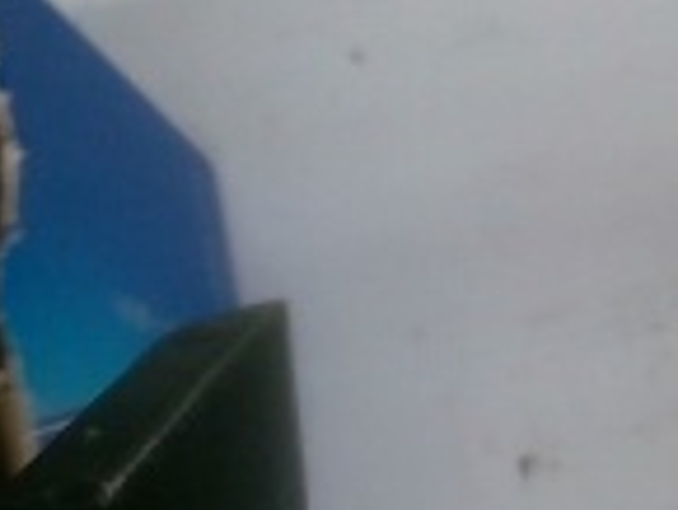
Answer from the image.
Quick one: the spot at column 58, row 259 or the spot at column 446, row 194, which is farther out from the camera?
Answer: The spot at column 446, row 194.
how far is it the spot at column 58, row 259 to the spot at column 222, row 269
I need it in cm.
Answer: 12.7 cm.
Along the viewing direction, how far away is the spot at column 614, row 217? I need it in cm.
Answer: 34.2 cm.
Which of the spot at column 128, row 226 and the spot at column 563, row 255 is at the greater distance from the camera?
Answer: The spot at column 563, row 255.
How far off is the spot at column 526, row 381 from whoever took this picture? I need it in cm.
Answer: 33.7 cm.
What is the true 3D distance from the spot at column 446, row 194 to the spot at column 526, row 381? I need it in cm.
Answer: 7.1 cm.
